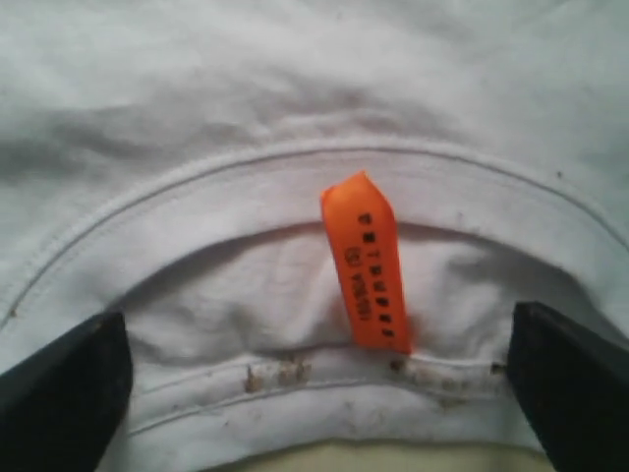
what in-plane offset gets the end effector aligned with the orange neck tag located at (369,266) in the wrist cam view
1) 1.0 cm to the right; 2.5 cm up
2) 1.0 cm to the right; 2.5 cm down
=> 1)
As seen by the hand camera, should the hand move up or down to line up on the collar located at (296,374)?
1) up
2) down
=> 2)
